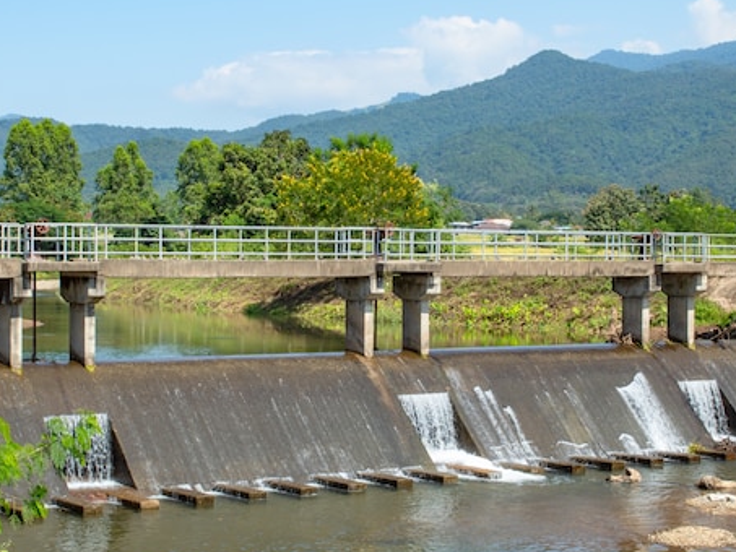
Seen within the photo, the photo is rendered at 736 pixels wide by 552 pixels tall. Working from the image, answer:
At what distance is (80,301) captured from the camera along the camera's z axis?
3774 cm

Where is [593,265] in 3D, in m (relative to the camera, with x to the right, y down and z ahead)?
(7.76, -0.36, 47.14)

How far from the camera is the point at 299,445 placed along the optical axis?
122 ft

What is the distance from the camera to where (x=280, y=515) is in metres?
32.5

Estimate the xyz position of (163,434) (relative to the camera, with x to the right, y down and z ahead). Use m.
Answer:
(-5.37, 4.15, 35.69)

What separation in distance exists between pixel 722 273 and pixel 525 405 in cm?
1278

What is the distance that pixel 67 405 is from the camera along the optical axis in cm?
3524

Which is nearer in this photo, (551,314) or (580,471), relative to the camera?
(580,471)

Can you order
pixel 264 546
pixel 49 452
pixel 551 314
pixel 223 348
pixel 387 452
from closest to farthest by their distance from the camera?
pixel 49 452, pixel 264 546, pixel 387 452, pixel 223 348, pixel 551 314

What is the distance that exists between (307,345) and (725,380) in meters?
24.9

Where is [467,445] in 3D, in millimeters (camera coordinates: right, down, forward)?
(2908, 4986, 40243)

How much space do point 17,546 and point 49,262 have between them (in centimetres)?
948

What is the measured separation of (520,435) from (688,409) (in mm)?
7576

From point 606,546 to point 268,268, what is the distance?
46.3ft

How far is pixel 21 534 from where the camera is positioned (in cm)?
2956

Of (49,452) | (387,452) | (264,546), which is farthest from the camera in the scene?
(387,452)

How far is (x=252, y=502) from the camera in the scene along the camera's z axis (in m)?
33.6

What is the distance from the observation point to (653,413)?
44511 mm

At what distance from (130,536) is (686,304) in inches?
1052

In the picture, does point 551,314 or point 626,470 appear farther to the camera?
point 551,314

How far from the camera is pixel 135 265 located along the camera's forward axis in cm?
3790

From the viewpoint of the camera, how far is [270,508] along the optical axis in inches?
1303

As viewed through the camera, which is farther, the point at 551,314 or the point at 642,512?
the point at 551,314
